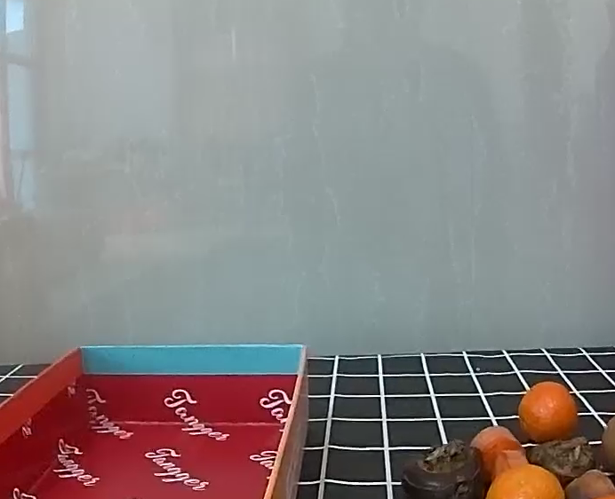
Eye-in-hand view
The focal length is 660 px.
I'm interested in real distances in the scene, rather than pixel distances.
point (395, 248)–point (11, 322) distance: 42.3cm.
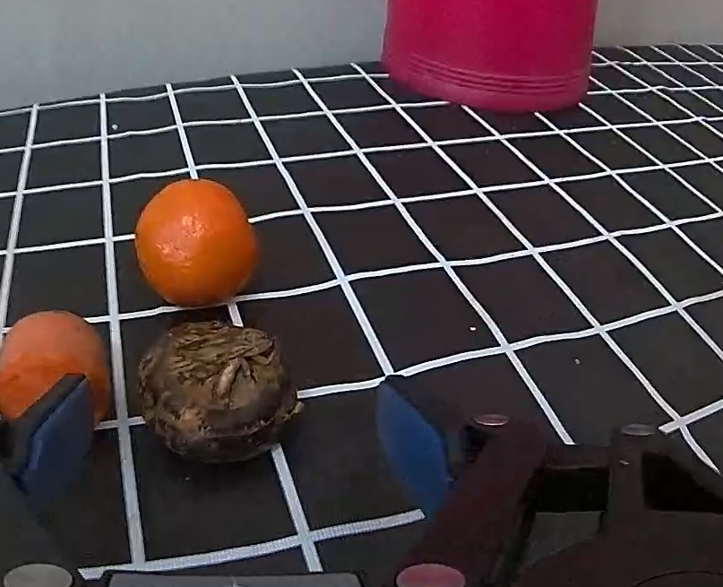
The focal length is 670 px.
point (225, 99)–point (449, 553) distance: 33.1cm.
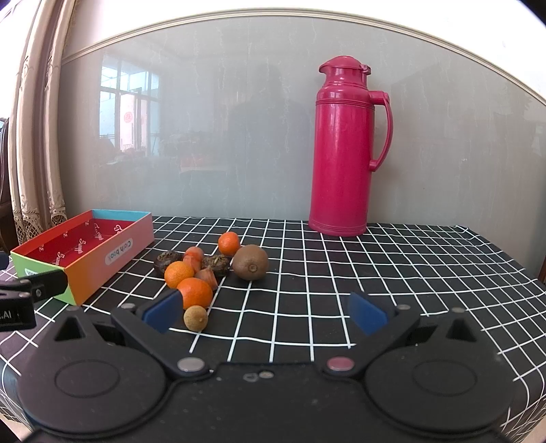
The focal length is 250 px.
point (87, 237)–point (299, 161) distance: 53.2cm.
